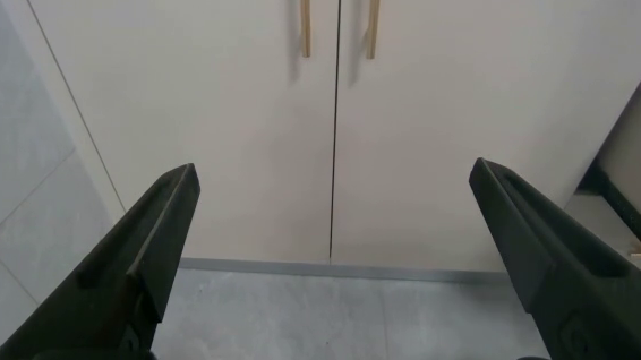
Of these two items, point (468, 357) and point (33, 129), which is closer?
point (33, 129)

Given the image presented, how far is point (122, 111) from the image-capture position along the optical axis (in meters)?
0.557

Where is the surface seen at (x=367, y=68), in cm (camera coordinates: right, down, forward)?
(6.2, -15.0, 50.0)

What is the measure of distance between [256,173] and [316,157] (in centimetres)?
10.9

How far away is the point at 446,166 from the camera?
594 millimetres

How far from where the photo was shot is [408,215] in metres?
0.667

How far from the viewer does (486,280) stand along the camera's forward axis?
0.839 meters

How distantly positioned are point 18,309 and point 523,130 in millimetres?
787

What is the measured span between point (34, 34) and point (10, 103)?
0.334ft

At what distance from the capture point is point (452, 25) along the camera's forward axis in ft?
1.510

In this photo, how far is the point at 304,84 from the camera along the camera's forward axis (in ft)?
1.701

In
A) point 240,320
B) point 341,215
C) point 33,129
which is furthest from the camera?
point 240,320

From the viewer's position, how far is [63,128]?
578mm

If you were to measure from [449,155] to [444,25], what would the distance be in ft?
0.659

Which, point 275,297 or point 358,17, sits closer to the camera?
point 358,17

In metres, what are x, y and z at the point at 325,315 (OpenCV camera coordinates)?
(0.009, 0.298, 0.790)

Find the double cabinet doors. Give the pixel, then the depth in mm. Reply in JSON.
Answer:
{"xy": [338, 117], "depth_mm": 549}

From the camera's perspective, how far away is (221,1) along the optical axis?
454mm
